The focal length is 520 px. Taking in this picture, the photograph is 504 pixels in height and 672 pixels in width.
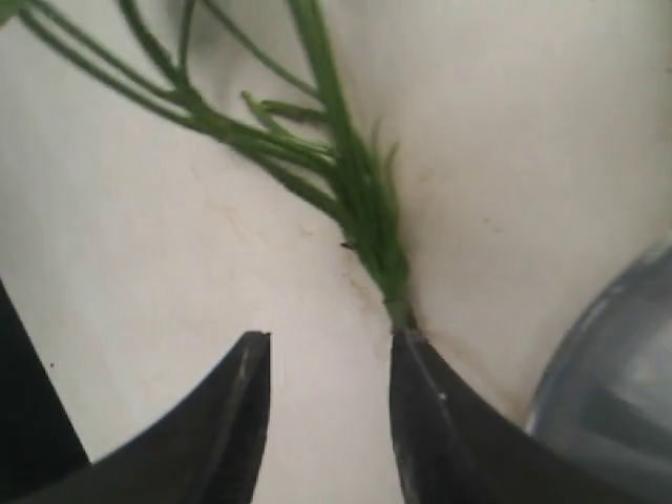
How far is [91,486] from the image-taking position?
61 millimetres

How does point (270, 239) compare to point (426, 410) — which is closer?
point (426, 410)

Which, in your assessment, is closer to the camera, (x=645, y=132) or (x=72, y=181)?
(x=645, y=132)

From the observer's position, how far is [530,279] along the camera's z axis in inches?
7.51

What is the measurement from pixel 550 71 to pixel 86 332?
246 millimetres

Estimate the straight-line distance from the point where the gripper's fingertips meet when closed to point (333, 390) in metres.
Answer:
0.113

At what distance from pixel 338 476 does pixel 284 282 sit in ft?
0.298

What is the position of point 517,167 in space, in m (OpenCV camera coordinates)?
(0.065, -0.022, 0.186)

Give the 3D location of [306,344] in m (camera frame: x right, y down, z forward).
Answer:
(-0.012, 0.050, 0.227)

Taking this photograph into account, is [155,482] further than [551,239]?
No

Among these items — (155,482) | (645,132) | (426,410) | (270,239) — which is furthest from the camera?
(270,239)

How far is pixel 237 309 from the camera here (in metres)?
0.236

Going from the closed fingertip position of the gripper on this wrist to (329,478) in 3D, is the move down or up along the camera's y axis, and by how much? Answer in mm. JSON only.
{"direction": "down", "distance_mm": 80}

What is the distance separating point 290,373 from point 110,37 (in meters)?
0.171

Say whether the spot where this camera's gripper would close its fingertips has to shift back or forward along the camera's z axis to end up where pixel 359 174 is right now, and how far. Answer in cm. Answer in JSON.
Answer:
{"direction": "forward", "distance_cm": 7.0}

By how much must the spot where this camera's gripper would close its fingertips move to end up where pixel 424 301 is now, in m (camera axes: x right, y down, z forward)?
(0.036, -0.003, 0.086)

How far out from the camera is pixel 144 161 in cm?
23.9

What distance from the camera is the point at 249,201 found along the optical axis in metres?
0.224

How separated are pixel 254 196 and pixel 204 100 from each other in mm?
47

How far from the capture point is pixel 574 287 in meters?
0.186

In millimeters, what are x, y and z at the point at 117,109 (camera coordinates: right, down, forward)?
(-100, -55, 239)

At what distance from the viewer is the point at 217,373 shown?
95 mm

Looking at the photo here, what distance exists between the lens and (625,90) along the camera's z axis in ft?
0.559

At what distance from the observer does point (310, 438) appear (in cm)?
23.5

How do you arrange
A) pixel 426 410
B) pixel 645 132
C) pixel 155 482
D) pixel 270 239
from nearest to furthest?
pixel 155 482
pixel 426 410
pixel 645 132
pixel 270 239
